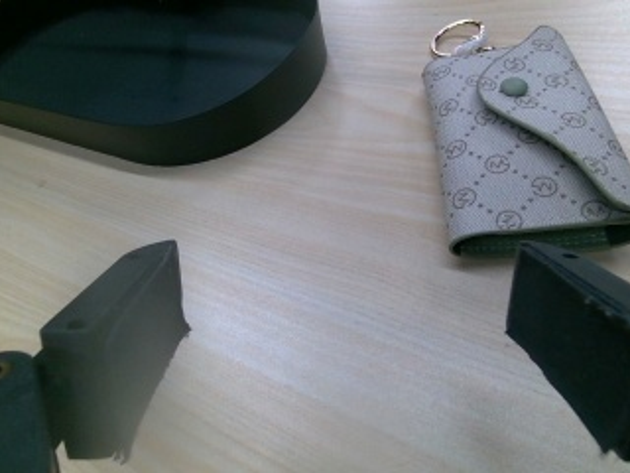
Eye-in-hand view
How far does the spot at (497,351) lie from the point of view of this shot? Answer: about 144 mm
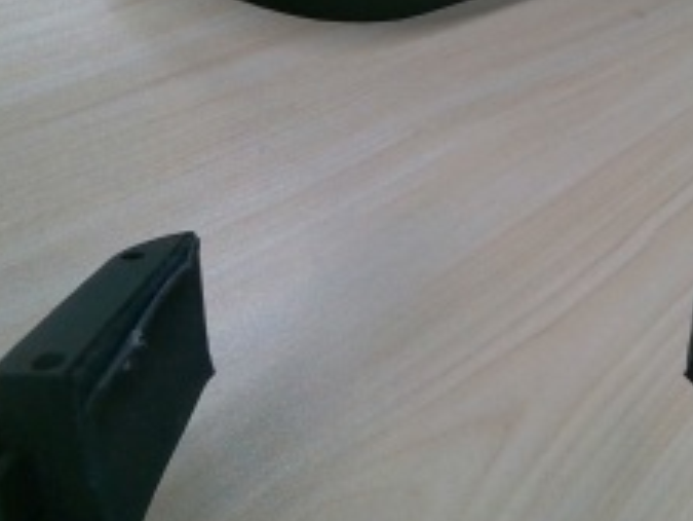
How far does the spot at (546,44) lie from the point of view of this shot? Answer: about 228 mm
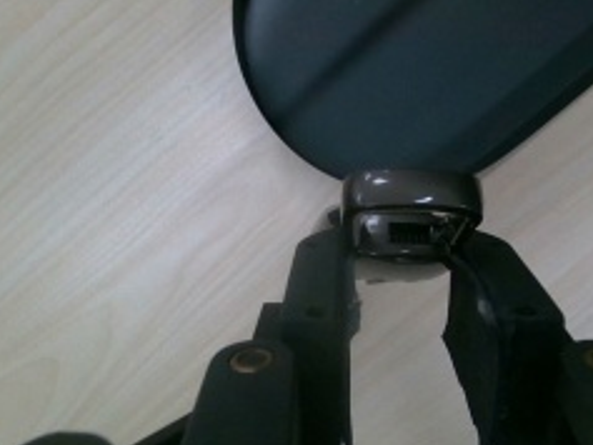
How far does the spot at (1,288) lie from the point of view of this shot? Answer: about 292 mm
